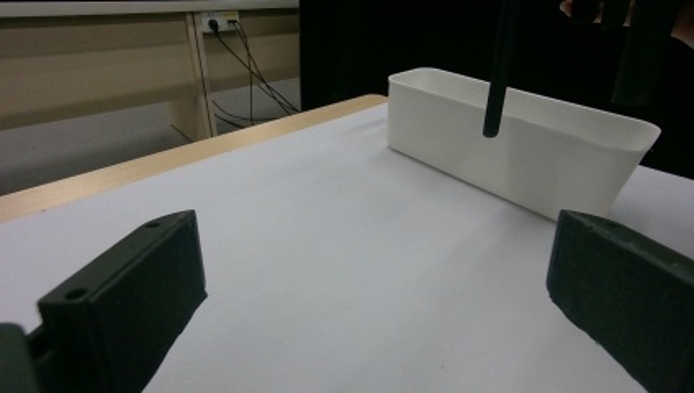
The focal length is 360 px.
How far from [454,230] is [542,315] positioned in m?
0.110

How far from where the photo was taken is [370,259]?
31.1 centimetres

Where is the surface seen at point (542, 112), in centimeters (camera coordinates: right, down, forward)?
(22.6, -9.8, 40.8)

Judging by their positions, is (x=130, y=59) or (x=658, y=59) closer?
(x=658, y=59)

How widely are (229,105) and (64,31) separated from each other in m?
0.968

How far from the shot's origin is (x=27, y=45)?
46.66 inches

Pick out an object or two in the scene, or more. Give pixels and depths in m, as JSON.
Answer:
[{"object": "white bin", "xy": [524, 153], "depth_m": 0.355}]

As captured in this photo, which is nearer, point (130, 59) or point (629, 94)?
point (629, 94)

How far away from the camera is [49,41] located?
122.0cm

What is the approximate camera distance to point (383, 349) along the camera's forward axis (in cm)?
24.0

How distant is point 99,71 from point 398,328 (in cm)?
158.4

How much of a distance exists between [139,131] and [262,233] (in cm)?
215.8

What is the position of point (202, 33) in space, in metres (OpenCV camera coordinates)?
(-0.641, -0.724, 1.564)

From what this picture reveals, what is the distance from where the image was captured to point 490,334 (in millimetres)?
254

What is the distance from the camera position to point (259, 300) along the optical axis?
0.878 ft

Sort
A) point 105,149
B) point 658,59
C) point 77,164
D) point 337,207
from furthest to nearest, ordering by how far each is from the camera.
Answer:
point 105,149 > point 77,164 > point 337,207 > point 658,59

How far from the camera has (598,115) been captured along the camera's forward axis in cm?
37.3

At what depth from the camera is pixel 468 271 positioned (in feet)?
1.007
